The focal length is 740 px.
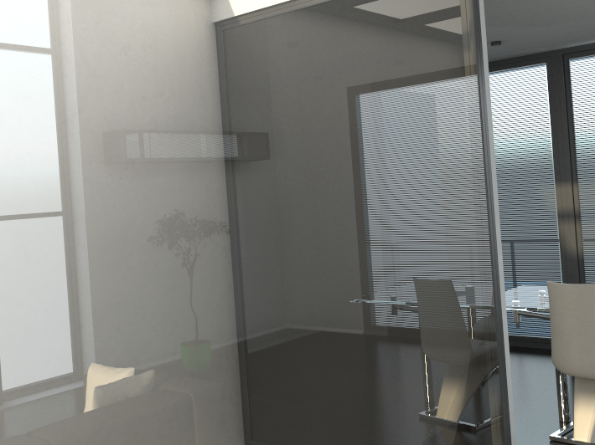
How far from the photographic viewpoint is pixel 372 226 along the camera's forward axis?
9.02ft

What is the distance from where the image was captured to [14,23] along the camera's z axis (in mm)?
1666

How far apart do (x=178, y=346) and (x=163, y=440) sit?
0.24 meters

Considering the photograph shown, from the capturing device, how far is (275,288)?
2324 millimetres

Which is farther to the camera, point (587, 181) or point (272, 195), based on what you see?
point (587, 181)

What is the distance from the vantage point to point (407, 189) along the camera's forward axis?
295 cm

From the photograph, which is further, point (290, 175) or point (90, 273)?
point (290, 175)

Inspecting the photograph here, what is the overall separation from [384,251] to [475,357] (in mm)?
864

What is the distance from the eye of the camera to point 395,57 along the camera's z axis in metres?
2.92

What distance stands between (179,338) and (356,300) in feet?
2.71

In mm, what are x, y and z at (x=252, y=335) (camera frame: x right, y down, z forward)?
(-134, 336, 2241)

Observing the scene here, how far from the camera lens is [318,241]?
2.50 metres

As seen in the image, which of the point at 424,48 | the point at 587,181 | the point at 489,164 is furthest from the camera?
the point at 587,181

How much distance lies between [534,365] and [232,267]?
4.79 meters

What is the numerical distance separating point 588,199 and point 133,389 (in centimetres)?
551

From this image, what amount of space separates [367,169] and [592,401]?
8.59ft

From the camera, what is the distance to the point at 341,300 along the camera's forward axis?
8.49 feet

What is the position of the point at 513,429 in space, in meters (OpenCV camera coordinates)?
(1.03, 0.99, 3.60)

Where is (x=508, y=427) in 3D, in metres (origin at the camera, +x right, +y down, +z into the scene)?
(0.99, 0.96, 3.56)

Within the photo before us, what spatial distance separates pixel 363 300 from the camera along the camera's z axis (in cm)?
269

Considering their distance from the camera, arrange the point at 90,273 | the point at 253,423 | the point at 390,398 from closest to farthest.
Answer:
the point at 90,273 → the point at 253,423 → the point at 390,398

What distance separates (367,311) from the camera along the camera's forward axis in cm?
271

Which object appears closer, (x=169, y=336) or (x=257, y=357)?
(x=169, y=336)
